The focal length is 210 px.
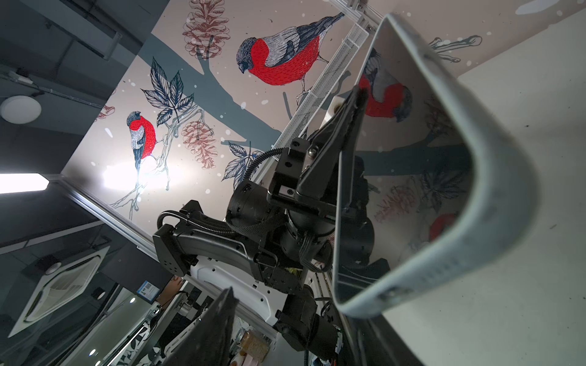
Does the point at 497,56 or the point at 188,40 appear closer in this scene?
the point at 497,56

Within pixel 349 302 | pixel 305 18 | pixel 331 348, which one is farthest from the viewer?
pixel 305 18

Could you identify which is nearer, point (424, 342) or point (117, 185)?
point (424, 342)

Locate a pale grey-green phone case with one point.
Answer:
[494,190]

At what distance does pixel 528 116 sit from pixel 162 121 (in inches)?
37.02

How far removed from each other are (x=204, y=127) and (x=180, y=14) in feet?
1.21

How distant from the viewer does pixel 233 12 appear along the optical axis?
70.6 cm

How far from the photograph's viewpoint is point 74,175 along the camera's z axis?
71.3 centimetres

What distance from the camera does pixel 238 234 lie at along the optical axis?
32.3 cm

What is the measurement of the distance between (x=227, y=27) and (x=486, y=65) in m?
0.79

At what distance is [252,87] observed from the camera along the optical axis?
0.72m

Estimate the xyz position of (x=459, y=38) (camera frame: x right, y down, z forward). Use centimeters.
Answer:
(47.3, -37.5, 58.1)

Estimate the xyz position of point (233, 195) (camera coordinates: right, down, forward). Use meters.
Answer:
(-0.072, 0.019, 0.255)

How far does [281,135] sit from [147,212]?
539 mm

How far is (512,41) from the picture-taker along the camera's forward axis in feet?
1.66

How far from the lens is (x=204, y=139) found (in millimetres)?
729

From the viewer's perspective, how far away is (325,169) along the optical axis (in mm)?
158

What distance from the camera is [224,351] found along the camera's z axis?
81 millimetres
